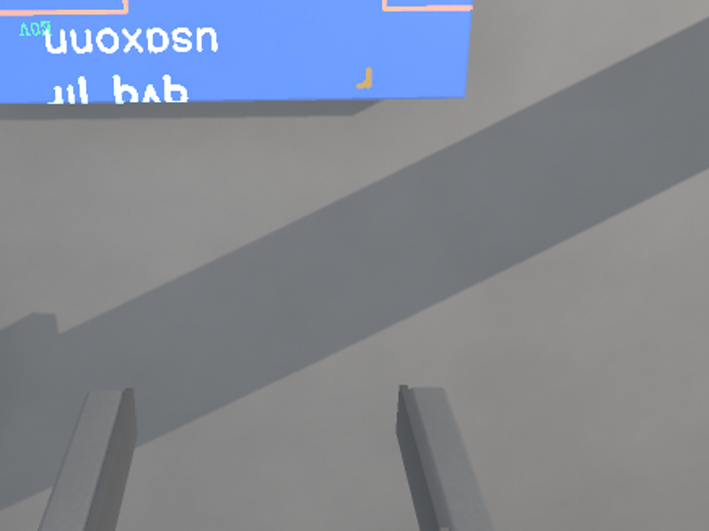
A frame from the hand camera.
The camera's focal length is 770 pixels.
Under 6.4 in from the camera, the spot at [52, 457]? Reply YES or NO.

NO

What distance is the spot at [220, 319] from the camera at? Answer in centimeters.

30.1 cm

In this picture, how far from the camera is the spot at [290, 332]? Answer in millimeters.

306 mm

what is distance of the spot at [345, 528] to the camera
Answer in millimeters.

353 mm

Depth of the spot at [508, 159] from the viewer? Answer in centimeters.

28.3 cm

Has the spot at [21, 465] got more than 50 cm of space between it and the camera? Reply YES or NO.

NO

